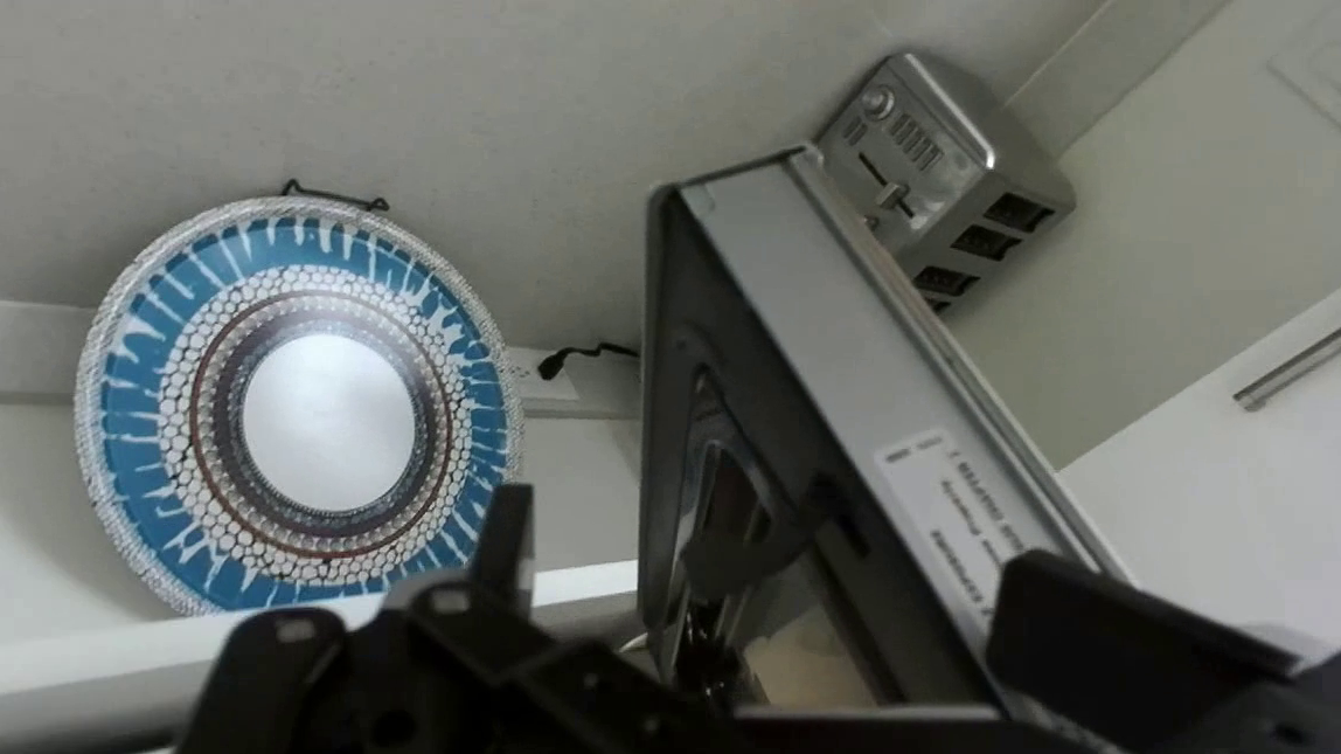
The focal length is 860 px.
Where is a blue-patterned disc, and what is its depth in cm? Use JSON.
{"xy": [299, 407], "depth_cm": 79.5}
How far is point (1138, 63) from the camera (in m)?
1.025
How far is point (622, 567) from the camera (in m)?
0.491
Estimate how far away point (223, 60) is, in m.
0.669
